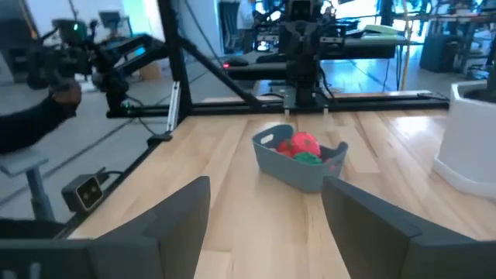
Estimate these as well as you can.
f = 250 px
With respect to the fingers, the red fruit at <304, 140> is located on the right.
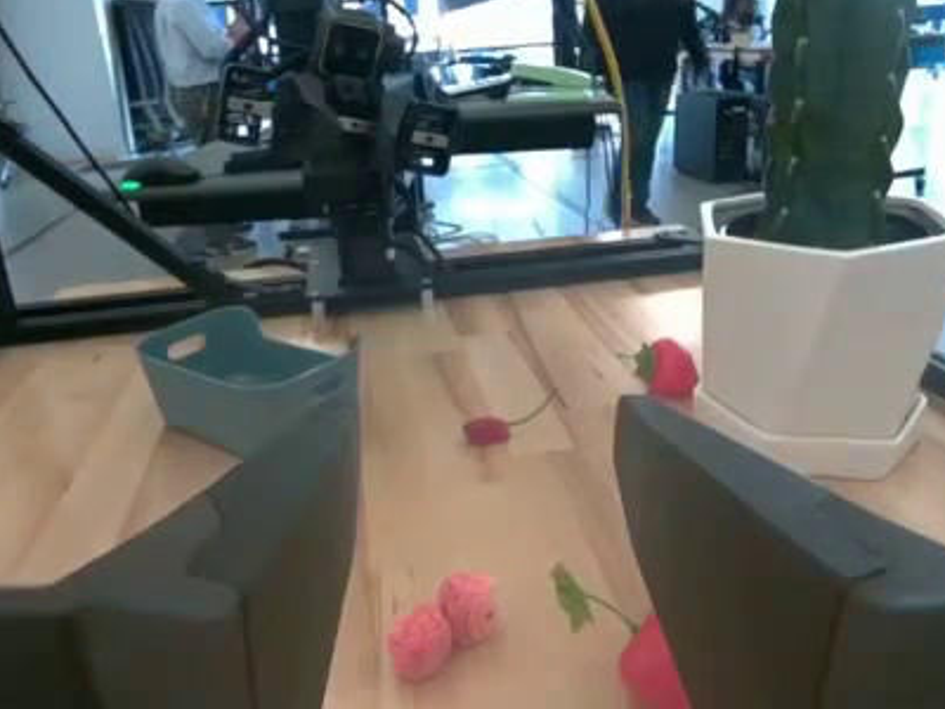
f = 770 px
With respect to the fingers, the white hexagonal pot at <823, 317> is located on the right.
